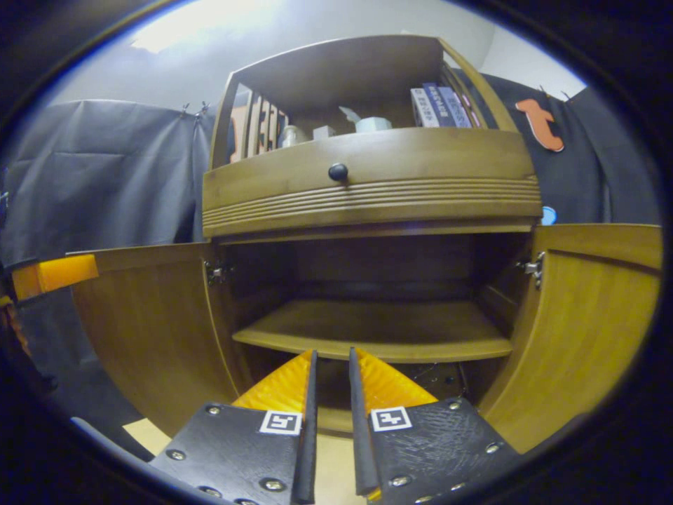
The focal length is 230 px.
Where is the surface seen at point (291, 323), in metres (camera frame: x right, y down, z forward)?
(-0.098, 0.178, 0.471)

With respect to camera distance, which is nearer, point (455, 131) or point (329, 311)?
point (455, 131)

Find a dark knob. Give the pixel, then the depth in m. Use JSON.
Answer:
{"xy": [338, 172], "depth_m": 0.269}

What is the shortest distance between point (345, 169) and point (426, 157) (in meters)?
0.108

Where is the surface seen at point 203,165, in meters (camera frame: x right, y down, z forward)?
(-0.552, -0.421, 0.767)

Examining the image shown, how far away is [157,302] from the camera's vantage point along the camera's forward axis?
0.862 ft

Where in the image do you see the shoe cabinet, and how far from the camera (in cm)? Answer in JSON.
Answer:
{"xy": [369, 182], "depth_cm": 27.5}

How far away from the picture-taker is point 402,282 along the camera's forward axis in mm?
641

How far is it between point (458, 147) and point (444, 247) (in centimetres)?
41.8

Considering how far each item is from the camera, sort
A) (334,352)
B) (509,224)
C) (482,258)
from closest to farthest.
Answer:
(509,224)
(334,352)
(482,258)

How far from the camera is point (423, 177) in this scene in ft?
0.834

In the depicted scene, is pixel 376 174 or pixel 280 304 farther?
pixel 280 304

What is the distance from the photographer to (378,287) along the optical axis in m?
0.660

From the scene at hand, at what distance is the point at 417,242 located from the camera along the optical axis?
625mm

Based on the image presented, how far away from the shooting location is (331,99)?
25.65 inches

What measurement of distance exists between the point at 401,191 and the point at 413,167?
41 millimetres

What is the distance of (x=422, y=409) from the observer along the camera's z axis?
2.38 inches

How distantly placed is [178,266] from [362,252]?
497 millimetres

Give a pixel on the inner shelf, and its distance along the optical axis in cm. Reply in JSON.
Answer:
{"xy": [369, 330], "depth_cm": 42.3}

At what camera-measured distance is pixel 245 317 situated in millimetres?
459
